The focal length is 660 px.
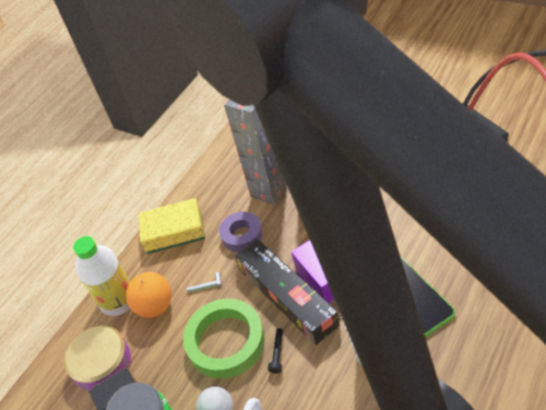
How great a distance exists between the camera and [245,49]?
0.346 metres

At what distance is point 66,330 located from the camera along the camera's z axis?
95.4 cm

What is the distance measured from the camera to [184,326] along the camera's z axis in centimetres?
92.5

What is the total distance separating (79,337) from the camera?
0.900m

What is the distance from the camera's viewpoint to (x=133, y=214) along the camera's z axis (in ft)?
6.931

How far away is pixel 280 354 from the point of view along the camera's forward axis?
0.860 meters

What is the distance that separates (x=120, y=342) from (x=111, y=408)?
7.76 inches

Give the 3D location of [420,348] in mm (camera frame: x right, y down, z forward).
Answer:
(122, 118, 548)

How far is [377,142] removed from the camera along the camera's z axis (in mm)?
331

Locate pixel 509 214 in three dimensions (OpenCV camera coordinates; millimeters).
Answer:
(108, 5, 307)

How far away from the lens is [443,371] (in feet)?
2.687

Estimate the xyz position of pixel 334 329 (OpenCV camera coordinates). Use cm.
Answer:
(8.1, 16.5, 88.0)

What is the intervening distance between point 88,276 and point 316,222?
0.523 m

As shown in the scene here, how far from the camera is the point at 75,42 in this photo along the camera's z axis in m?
2.120
